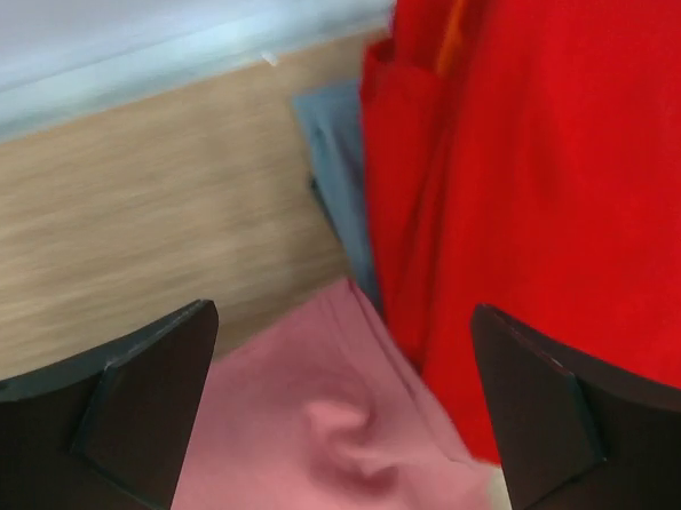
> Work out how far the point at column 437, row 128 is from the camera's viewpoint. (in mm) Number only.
193
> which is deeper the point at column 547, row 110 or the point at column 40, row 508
point at column 547, row 110
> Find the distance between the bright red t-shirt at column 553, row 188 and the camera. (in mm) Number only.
176
